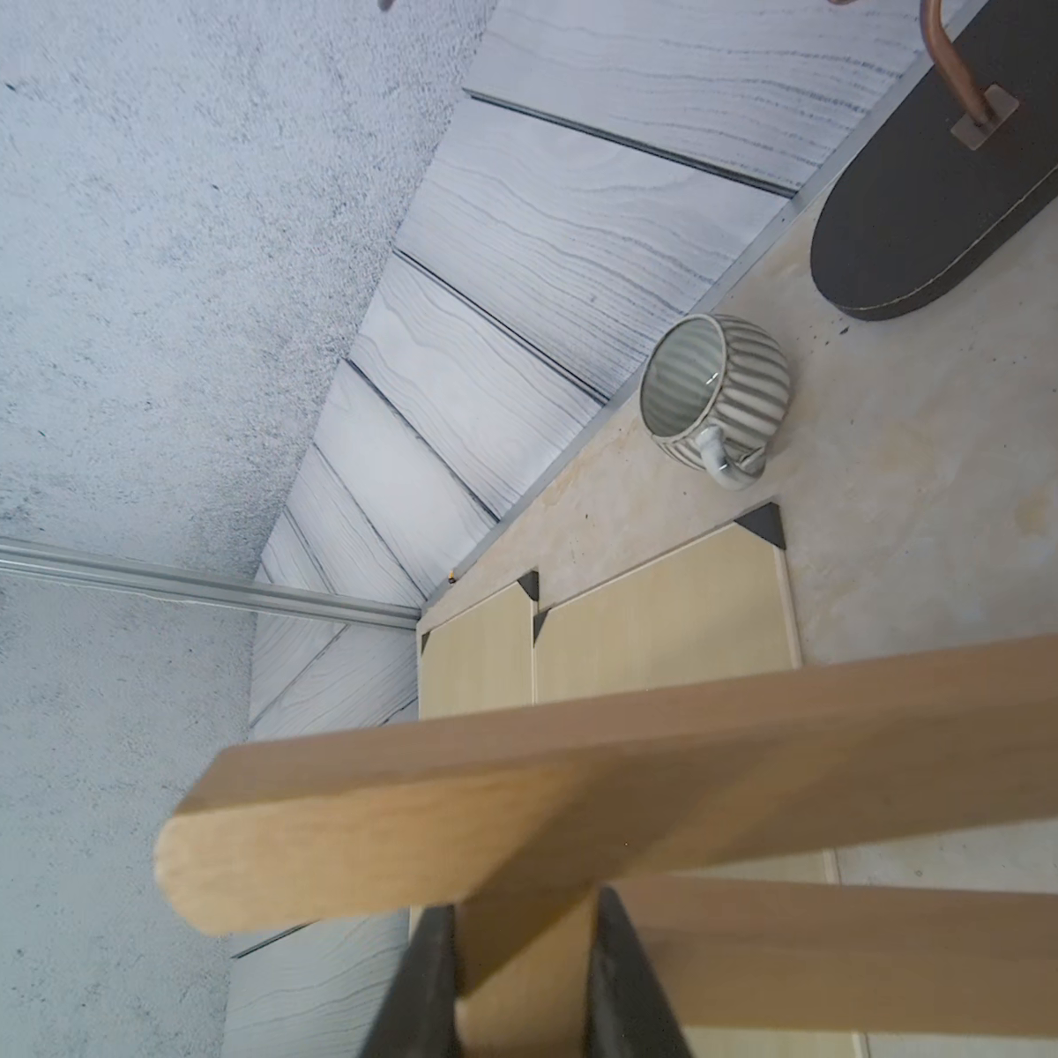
What does the striped pot at column 718, row 380 measure across?
Answer:
Looks like 10.5 centimetres.
At what distance from the camera does the striped pot at column 718, row 380 appear?
Answer:
Roughly 38.2 centimetres.
